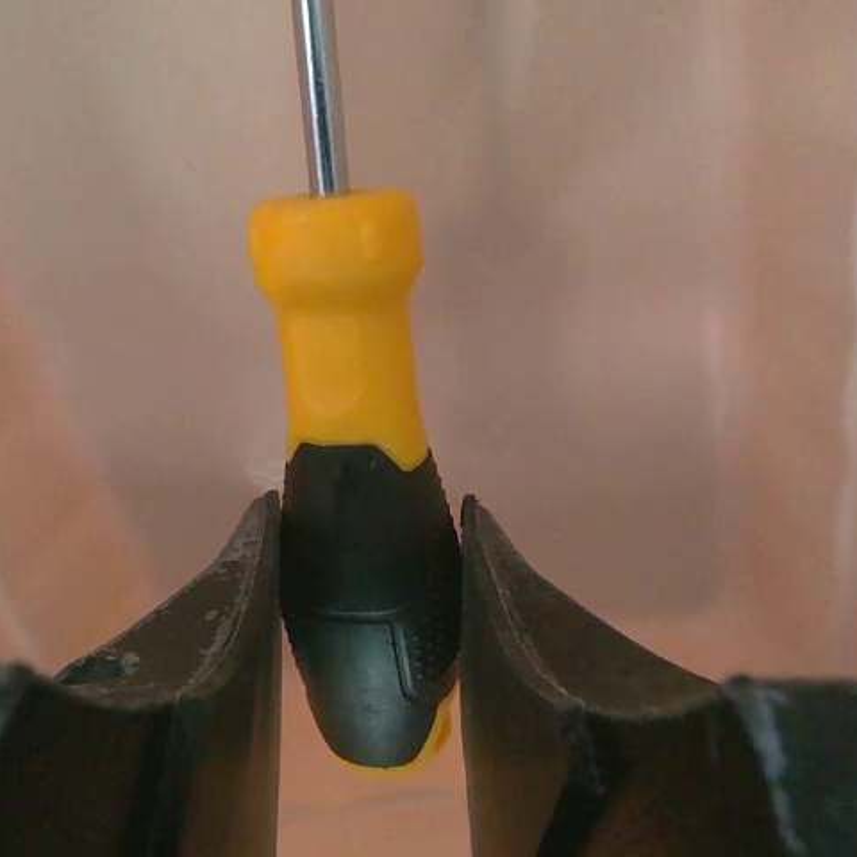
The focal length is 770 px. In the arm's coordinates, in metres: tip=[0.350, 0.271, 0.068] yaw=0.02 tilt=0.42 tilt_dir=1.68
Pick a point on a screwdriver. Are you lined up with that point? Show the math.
Screwdriver: at (368, 549)
Spot straight below the gripper: (380, 516)
Gap right in the image: about -0.001 m
Gap up in the image: about 0.010 m, after correcting for the viewing angle (in raw pixels, the point is below the landing spot)
Image right, in the arm's axes = (cos(yaw), sin(yaw)) = (cos(0.02), sin(0.02)) = (1.000, 0.020)
Image up, in the arm's axes = (-sin(yaw), cos(yaw)) = (-0.020, 1.000)
Move = gap right * image right + gap up * image up = -0.001 * (1.000, 0.020) + 0.010 * (-0.020, 1.000) = (-0.001, 0.010) m
New position = tip + move = (0.350, 0.271) + (-0.001, 0.010) = (0.349, 0.281) m
Length of the move = sqrt((-0.001)^2 + 0.010^2) = 0.010 m
Lined up (within 0.02 m)? 0.010 < 0.02, so yes
